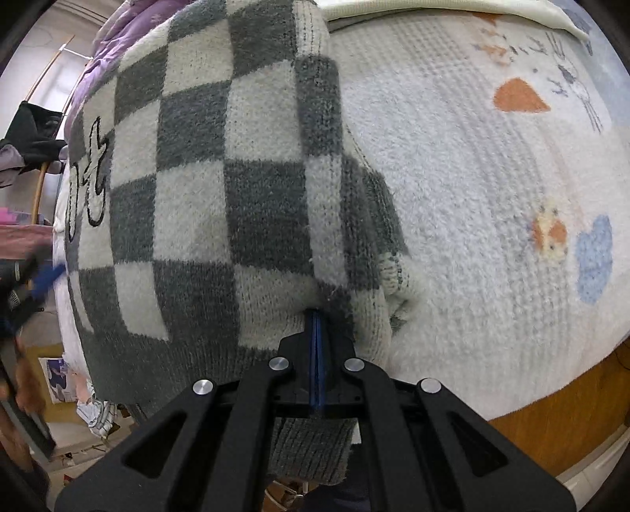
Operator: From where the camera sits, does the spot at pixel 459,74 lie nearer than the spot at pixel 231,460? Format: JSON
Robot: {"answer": false}
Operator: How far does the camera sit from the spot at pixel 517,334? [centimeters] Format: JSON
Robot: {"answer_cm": 13.2}
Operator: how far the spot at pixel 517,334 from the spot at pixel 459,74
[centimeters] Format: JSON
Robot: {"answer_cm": 22.8}
